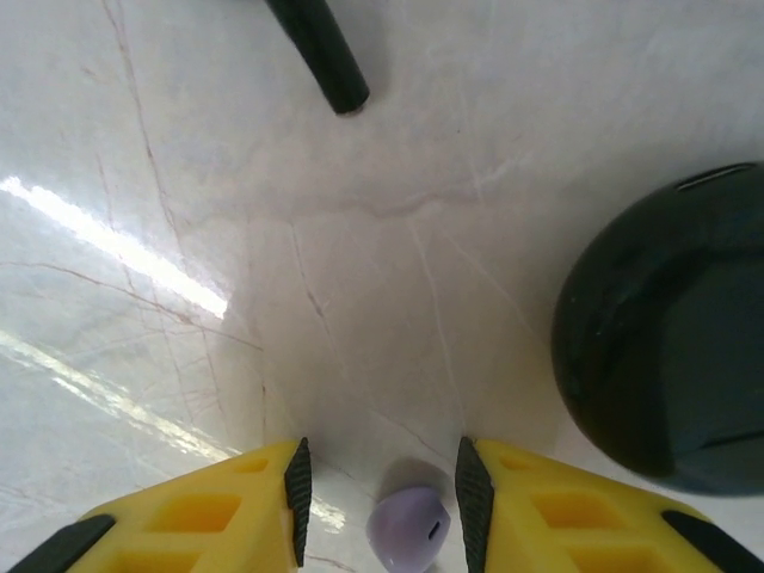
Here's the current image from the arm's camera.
- camera-to-black stem at (319, 54) distance: 0.057 meters.
- the round black case at (669, 336) vertical displacement from end effector boresight, wrist camera: 0.041 meters up.
- the round black case at (669, 336) offset from gripper (L/R): 0.036 meters to the right.
- the black stem at (319, 54) L-R distance from jaws: 0.008 meters to the left.
